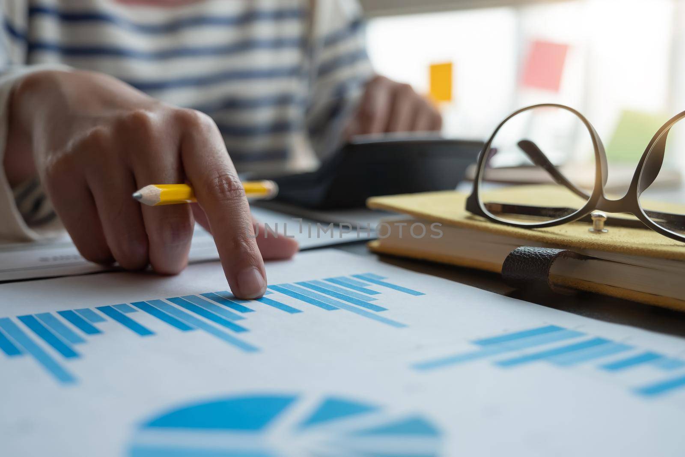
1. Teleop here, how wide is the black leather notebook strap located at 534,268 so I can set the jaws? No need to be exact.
roughly 18 millimetres
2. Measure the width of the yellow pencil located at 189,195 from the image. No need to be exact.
That'd be about 8 millimetres.
